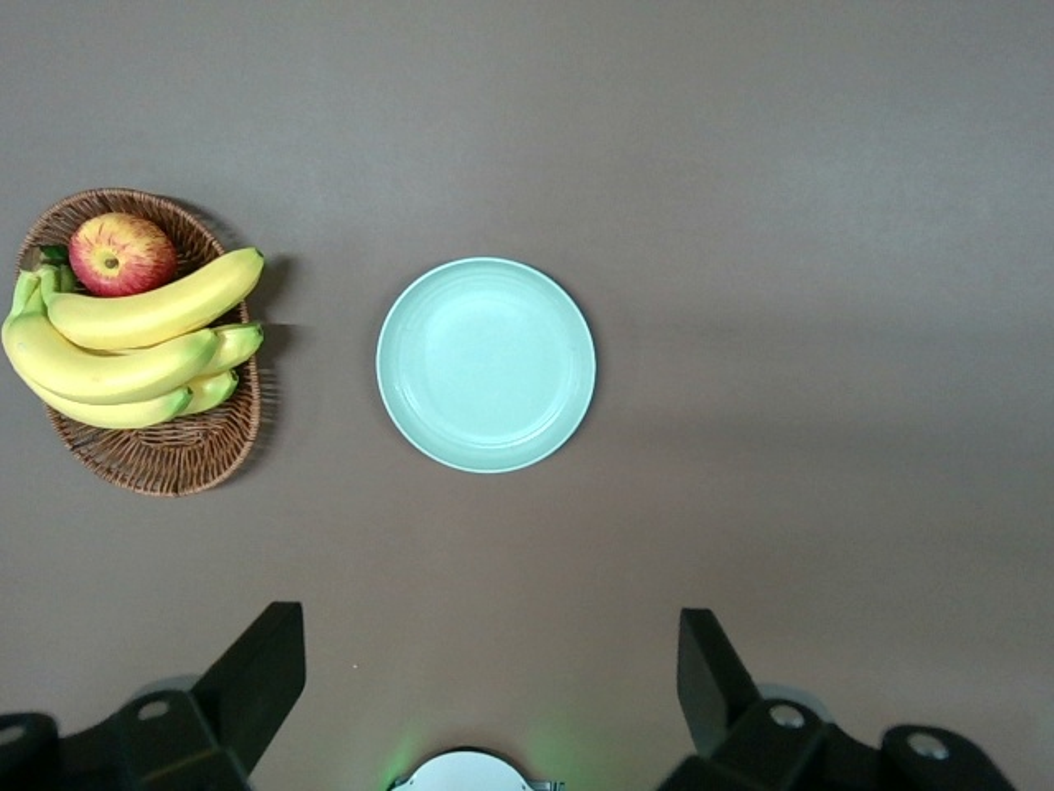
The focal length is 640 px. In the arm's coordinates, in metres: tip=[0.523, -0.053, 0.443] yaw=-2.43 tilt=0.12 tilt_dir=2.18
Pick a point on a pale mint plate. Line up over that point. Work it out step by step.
Pale mint plate: pixel (485, 366)
Where the gripper would land: (526, 369)
Gap right in the picture ≈ -0.040 m
Gap up in the picture ≈ 0.003 m
Picture right, in the arm's axes = (cos(yaw), sin(yaw)) = (cos(-2.43), sin(-2.43)) = (-0.757, -0.653)
Picture up, in the arm's axes = (-sin(yaw), cos(yaw)) = (0.653, -0.757)
Move = gap right · picture right + gap up · picture up = -0.040 · (-0.757, -0.653) + 0.003 · (0.653, -0.757) = (0.032, 0.024) m
Target = tip + move = (0.523, -0.053) + (0.032, 0.024) = (0.555, -0.029) m
Length of the move = √(0.032² + 0.024²) = 0.040 m
Lined up before moving (within 0.02 m)? 0.040 ≥ 0.02, so no
